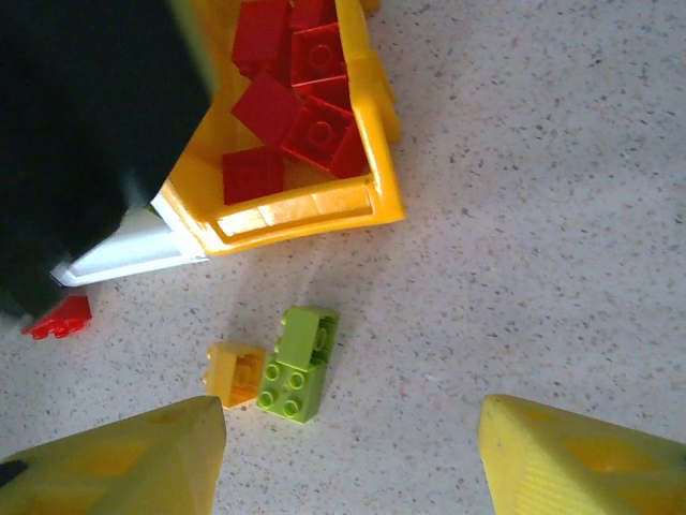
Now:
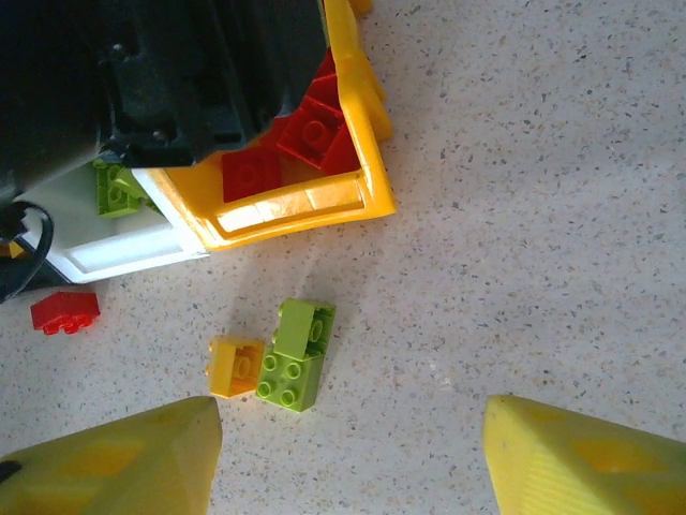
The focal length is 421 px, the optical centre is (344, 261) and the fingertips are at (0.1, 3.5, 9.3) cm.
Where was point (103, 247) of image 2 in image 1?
[97, 249]
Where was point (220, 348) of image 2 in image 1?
[220, 355]
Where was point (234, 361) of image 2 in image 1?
[234, 369]
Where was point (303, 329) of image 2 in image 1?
[308, 339]
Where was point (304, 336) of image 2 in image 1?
[309, 345]
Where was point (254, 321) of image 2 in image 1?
[254, 327]
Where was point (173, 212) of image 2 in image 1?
[171, 215]
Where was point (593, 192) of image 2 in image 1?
[607, 201]
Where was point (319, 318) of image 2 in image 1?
[324, 326]
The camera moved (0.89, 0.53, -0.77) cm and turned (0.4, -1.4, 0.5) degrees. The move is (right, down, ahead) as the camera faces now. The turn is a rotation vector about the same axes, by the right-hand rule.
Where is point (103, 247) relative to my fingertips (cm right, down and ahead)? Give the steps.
Match in image 1: (97, 249)
Lens distortion: small
Corrected for the turn = (97, 249) rotated by (-0.4, 1.4, -0.5) degrees = (111, 254)
Shift in x = 111 - 103 = 8 px, too small to triangulate
Depth by eye: about 27.6 cm
Right of the camera: about -16.0 cm
Down from the camera: about -1.0 cm
From the fingertips = (right, down, depth) - fingertips = (-16.0, -1.0, 27.6) - (0.1, 3.5, 9.3) = (-16.1, -4.5, 18.3) cm
Between the fingers? no
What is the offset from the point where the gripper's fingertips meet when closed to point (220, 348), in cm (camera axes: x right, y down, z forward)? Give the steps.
Match in image 1: (220, 355)
Lens distortion: small
Corrected for the turn = (220, 355) rotated by (-0.4, 1.4, -0.5) degrees = (232, 358)
Shift in x = 232 - 220 = 12 px
Pixels from centre = 232 - 344 = -112 px
Depth = (focal length * move right - pixels from centre * move ahead) / shift = (421 * 0.89 - (-112) * (-0.77)) / 12 = (374.69 - 86.24) / 12 = 288.45 / 12 = 24.0 cm
Right of the camera = (x - centre x) * depth / focal length = (220 - 344) * 24.0 / 421 = -7.1 cm
Down from the camera = (y - centre y) * depth / focal length = (348 - 261) * 24.0 / 421 = 5.0 cm
From the fingertips = (right, down, depth) - fingertips = (-7.1, 5.0, 24.0) - (0.1, 3.5, 9.3) = (-7.2, 1.5, 14.7) cm
Between the fingers? no
